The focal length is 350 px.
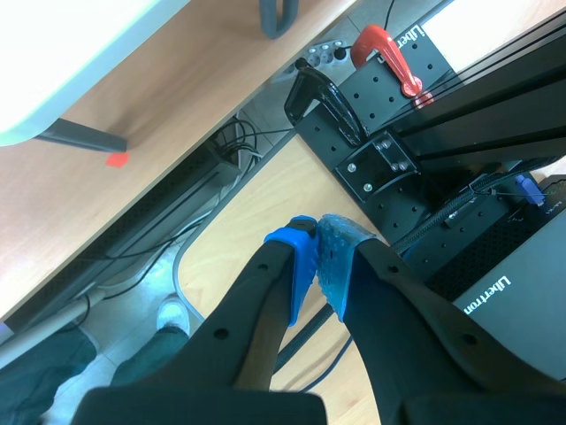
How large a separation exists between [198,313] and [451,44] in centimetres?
45.2

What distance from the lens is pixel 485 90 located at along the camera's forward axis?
201 mm

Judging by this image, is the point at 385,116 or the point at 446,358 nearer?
the point at 446,358

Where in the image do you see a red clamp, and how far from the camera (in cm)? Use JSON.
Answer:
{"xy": [386, 55], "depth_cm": 39.4}

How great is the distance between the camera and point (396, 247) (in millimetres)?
388

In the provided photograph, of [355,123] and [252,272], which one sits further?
[355,123]

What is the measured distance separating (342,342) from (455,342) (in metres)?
0.403

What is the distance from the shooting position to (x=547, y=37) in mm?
159

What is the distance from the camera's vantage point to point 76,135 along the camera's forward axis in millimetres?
305

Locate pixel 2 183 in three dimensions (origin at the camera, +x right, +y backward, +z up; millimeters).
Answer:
(-345, -418, 44)

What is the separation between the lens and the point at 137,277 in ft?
3.800

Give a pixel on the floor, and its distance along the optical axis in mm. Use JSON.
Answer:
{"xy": [201, 236], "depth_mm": 422}

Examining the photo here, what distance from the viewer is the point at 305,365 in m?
0.444

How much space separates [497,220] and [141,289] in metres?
1.075

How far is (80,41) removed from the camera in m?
0.200

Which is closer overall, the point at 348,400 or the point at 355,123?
the point at 355,123

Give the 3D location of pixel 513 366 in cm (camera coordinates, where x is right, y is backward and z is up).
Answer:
(4.0, -6.0, -2.6)

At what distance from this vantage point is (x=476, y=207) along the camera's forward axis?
42.5 cm

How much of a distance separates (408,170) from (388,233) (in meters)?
0.084
